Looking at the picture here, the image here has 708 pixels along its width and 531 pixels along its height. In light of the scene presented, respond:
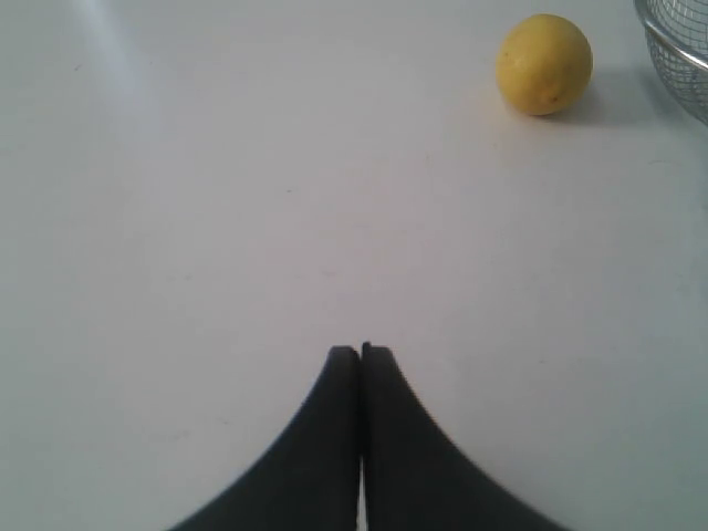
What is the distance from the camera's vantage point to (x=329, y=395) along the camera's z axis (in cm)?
9.3

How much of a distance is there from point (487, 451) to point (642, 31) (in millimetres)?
357

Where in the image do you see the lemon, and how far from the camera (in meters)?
(543, 62), 0.315 meters

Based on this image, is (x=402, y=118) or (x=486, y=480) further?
(x=402, y=118)

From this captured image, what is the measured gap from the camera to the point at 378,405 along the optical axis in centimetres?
9.0

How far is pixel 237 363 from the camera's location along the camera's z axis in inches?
9.48

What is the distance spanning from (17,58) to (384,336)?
0.40 metres

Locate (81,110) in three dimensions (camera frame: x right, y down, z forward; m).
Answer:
(-0.193, -0.093, 0.391)

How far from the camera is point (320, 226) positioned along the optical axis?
296 mm

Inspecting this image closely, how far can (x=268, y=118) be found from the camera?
36.8 cm

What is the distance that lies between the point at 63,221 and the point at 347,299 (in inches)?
6.80

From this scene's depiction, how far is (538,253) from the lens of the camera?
0.27m

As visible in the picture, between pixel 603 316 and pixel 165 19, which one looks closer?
pixel 603 316

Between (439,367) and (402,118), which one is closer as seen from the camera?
(439,367)

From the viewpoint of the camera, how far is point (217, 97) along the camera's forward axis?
0.39 metres

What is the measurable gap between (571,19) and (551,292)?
280mm

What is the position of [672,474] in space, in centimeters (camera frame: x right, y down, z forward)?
(11.6, 8.5, 20.0)

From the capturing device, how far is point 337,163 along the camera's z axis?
1.087ft
